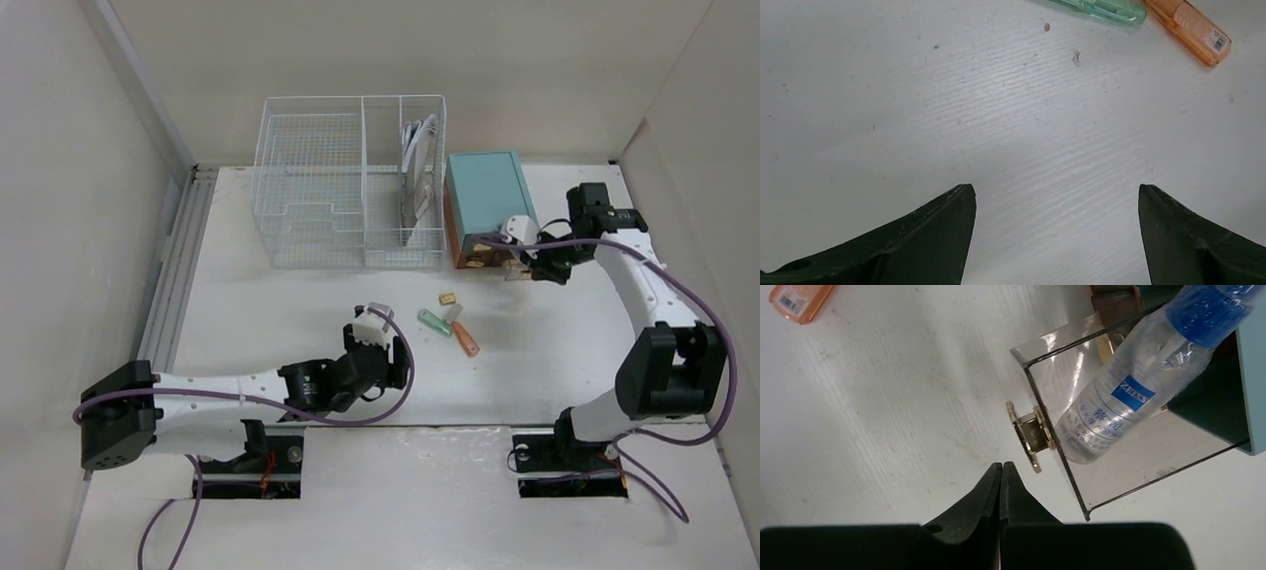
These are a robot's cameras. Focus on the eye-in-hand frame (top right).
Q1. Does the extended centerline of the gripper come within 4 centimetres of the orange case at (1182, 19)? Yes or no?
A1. No.

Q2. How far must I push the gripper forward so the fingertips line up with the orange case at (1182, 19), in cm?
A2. About 15.5 centimetres, forward only.

